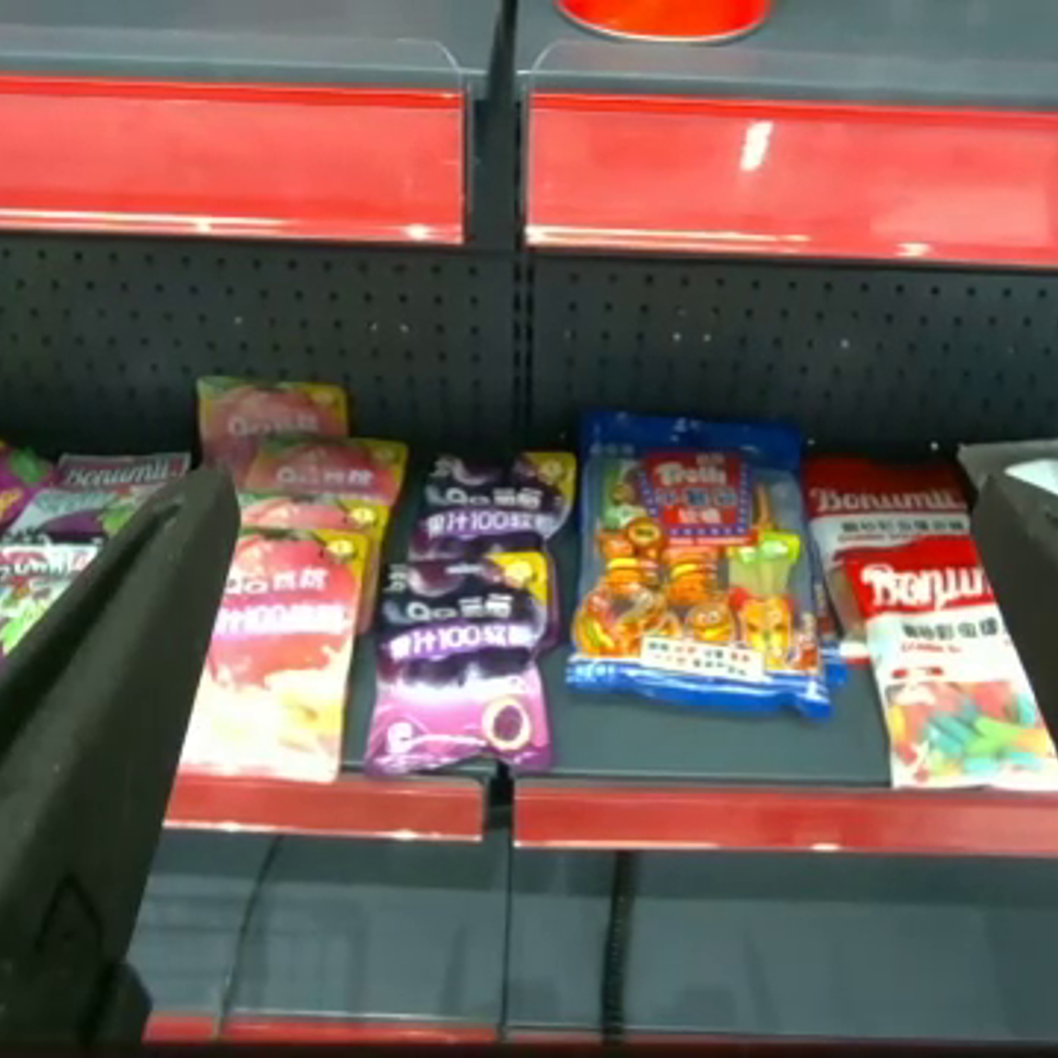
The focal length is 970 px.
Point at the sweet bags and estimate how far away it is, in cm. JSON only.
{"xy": [703, 574], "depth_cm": 61.7}
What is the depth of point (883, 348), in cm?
68.7
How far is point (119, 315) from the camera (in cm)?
68.6
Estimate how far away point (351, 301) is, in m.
0.672
